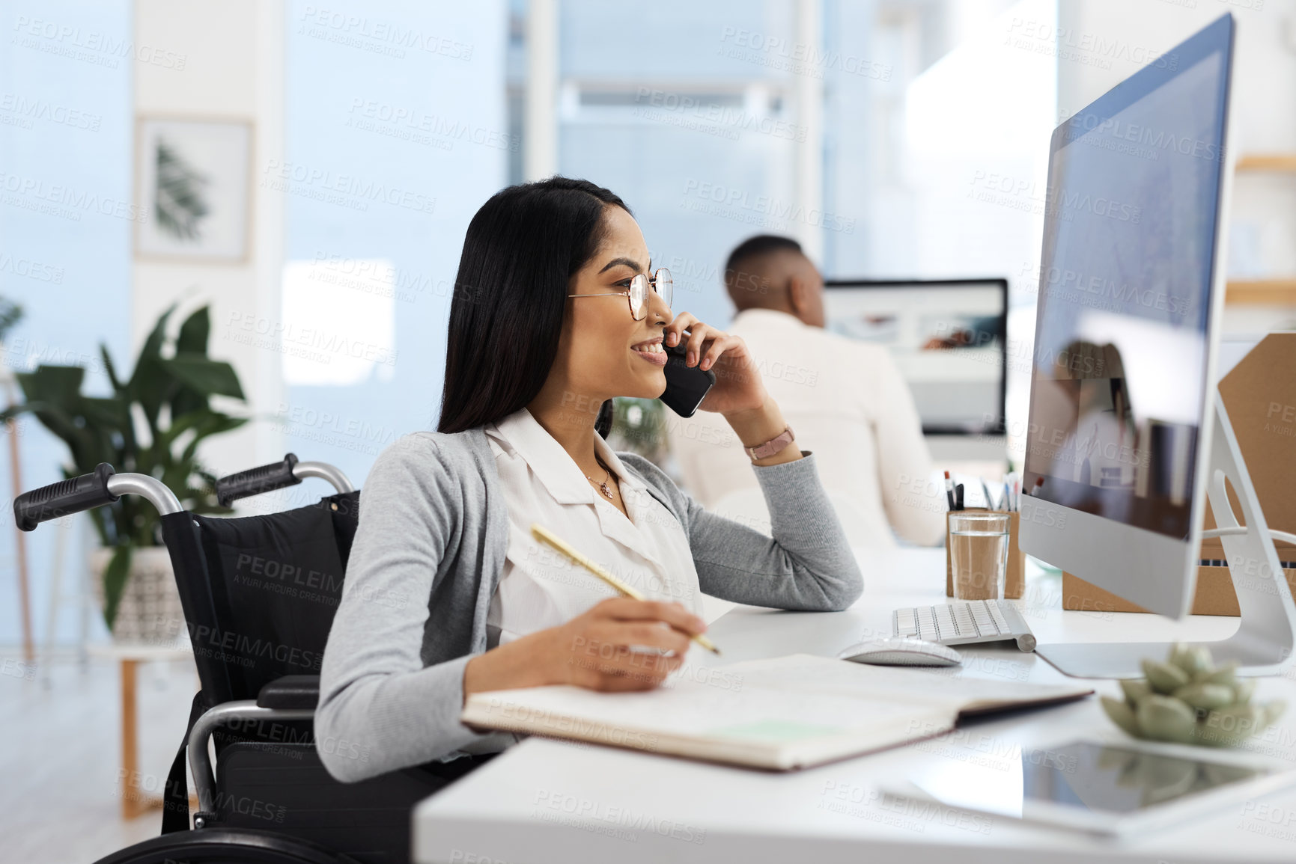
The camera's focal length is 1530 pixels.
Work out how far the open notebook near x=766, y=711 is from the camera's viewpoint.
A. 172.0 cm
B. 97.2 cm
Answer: B
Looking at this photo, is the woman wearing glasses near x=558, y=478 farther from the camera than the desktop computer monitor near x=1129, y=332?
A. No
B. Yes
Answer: B
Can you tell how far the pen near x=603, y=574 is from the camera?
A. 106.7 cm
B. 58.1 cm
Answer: A
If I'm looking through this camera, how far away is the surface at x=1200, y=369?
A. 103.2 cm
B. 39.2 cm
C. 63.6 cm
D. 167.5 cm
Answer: A
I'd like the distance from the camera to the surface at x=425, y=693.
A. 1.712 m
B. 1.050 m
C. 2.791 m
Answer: B
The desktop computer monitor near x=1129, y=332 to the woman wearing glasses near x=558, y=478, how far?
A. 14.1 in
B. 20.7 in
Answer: B
